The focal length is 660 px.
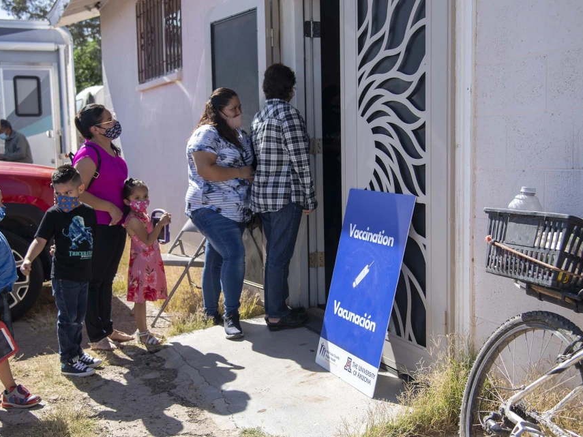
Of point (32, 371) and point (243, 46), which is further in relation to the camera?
point (243, 46)

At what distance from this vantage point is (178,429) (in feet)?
11.8

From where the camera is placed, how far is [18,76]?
8.74 metres

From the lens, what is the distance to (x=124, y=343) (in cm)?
501

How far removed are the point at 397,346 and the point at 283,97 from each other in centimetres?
194

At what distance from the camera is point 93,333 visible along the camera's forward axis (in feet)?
15.6

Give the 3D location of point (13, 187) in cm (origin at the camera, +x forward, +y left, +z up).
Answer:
(562, 243, 27)

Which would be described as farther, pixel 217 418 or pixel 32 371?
pixel 32 371

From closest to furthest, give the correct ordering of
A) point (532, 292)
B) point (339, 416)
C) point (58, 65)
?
point (532, 292) < point (339, 416) < point (58, 65)

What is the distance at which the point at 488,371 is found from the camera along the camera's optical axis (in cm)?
298

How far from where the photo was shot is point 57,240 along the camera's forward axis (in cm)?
407

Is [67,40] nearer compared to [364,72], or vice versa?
[364,72]

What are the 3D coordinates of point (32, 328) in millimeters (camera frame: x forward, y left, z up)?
(5482, 2200, -938)

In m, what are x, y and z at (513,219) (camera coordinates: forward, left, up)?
(2.69, -0.89, 0.00)

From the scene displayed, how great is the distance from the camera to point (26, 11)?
24.3 m

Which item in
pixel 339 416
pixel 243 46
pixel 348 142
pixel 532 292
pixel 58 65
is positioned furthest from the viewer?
pixel 58 65

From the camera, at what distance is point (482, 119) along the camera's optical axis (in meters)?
3.46

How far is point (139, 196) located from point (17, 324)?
6.60 feet

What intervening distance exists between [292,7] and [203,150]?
4.68ft

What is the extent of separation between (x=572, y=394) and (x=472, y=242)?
3.69 ft

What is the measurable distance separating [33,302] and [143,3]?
5.24 metres

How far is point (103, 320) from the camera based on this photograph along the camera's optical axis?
4.80m

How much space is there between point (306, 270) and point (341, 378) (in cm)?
142
